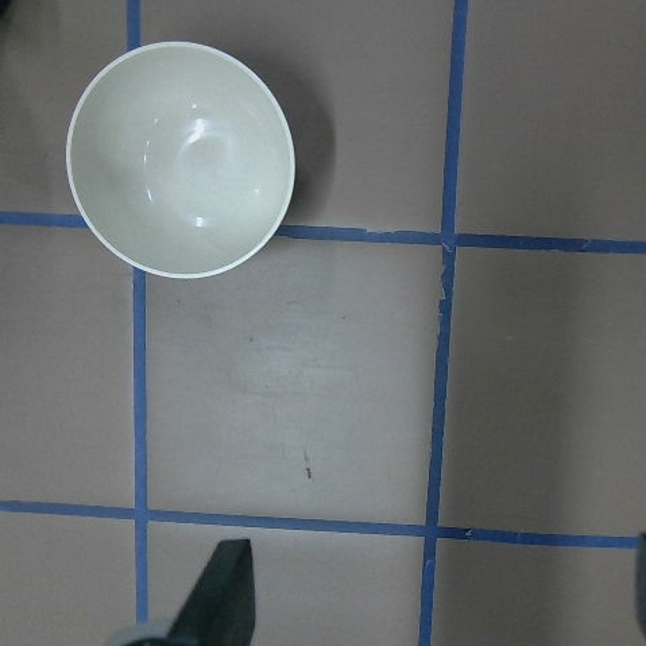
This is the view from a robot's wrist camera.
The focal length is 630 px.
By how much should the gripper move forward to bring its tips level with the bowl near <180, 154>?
0.328 m.

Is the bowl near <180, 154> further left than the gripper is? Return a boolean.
True

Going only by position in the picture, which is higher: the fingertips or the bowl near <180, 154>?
The bowl near <180, 154>.

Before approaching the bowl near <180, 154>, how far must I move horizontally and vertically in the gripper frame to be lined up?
0.174 m to the left / 0.150 m up.

